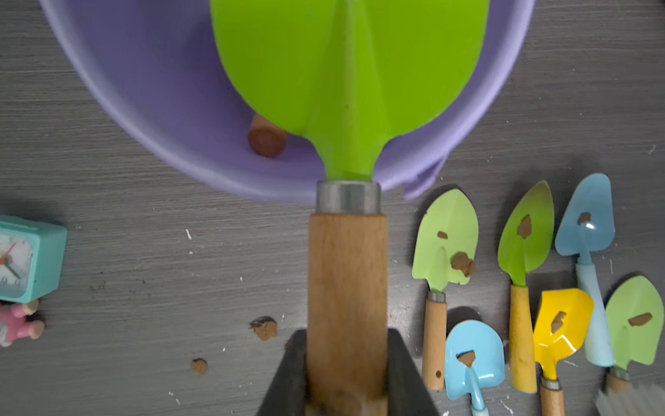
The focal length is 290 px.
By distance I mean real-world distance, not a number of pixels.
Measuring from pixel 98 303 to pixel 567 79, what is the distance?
0.534m

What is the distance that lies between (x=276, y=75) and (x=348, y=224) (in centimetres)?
4.5

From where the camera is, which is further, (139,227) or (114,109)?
(139,227)

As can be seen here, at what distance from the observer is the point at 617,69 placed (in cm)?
30.6

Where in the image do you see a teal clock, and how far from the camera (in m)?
(11,257), 0.258 m

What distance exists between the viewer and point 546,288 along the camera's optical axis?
13.23 inches

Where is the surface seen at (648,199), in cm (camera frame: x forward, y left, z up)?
(33.0, -37.3, 1.0)

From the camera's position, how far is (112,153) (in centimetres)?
27.8

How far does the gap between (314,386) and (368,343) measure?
0.67 inches

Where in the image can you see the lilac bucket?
[132, 45]

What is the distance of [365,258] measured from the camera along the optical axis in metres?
0.074

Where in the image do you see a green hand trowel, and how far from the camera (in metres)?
(349,45), 0.078 metres

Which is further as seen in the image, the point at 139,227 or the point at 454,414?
the point at 454,414

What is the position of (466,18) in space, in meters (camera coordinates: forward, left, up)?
(0.075, -0.037, 0.049)

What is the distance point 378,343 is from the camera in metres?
0.075

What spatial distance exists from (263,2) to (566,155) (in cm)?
37.0

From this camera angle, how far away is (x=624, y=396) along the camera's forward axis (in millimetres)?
138

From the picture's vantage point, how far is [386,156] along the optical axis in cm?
13.3

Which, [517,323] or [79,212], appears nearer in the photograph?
[79,212]

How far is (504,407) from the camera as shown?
35.3cm
